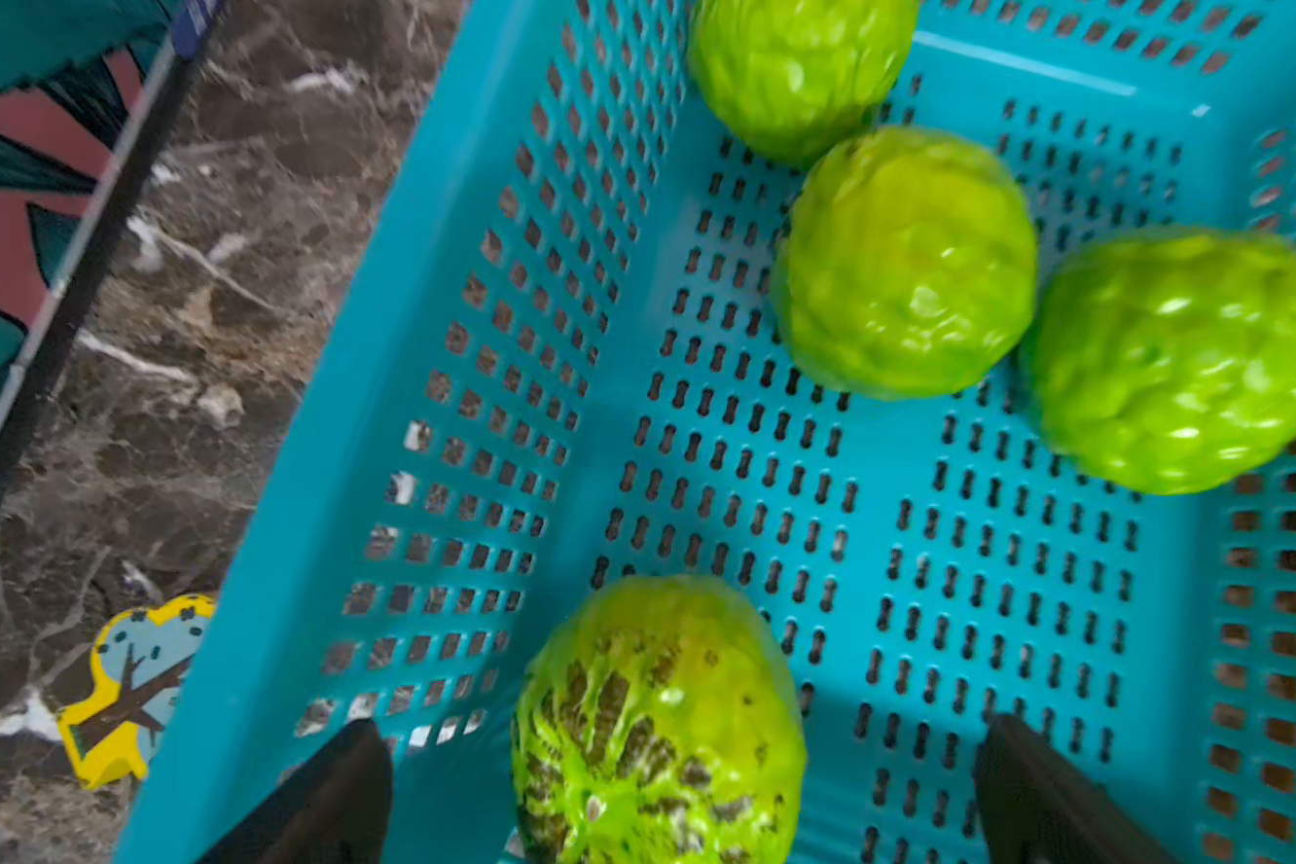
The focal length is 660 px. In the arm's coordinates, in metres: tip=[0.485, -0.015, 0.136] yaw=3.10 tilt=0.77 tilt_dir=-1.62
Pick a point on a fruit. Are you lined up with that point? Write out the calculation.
Fruit: at (658, 735)
Going straight down, the gripper lands at: (674, 700)
Offset right in the image ≈ -0.004 m
Offset up in the image ≈ -0.006 m
Image right, in the arm's axes = (cos(yaw), sin(yaw)) = (cos(3.10), sin(3.10)) = (-0.999, 0.042)
Image up, in the arm's axes = (-sin(yaw), cos(yaw)) = (-0.042, -0.999)
Move = offset right × image right + offset up × image up = -0.004 × (-0.999, 0.042) + (-0.006) × (-0.042, -0.999) = (0.004, 0.006) m
New position = tip + move = (0.485, -0.015) + (0.004, 0.006) = (0.489, -0.009) m
Length of the move = √(0.004² + 0.006²) = 0.007 m
Lined up (within 0.02 m)? 0.007 < 0.02, so yes
